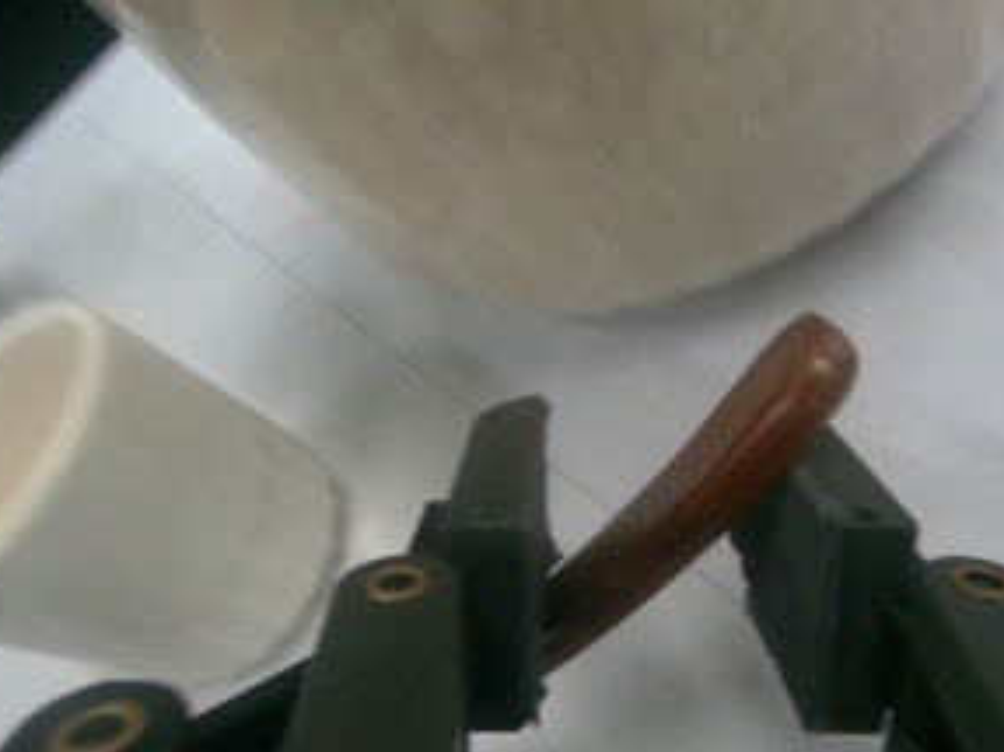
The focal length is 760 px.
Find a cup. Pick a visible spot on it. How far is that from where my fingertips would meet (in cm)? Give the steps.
Where the fingertips would meet: at (636, 463), depth ~ 11.2 cm
Cup: at (82, 501), depth ~ 12.5 cm
Ahead = object depth - fingertip depth = 12.5 - 11.2 = 1.3 cm
Right of the fingertips ~ -9.0 cm
Down from the fingertips ~ 0.7 cm
Total distance = sqrt(ahead**2 + right**2 + down**2) = sqrt(1.3**2 + (-9.0)**2 + 0.7**2) = 9.1 cm
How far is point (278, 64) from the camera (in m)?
0.10
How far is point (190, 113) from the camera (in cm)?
33.4
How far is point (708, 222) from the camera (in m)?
0.13
